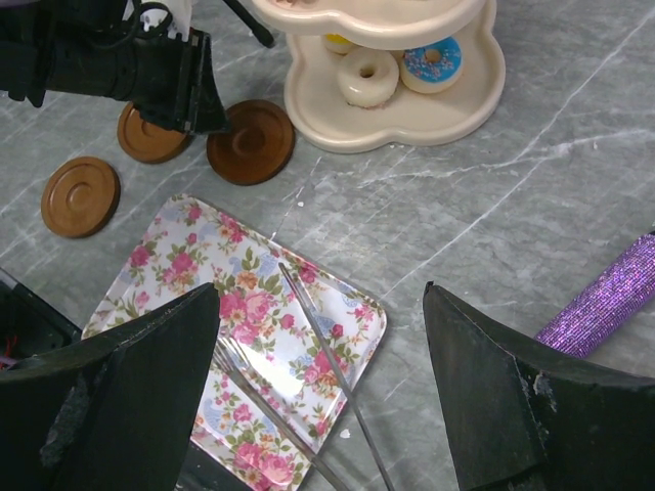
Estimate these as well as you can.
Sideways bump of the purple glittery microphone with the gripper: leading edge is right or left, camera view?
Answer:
Right
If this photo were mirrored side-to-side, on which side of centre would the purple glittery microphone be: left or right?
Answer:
Left
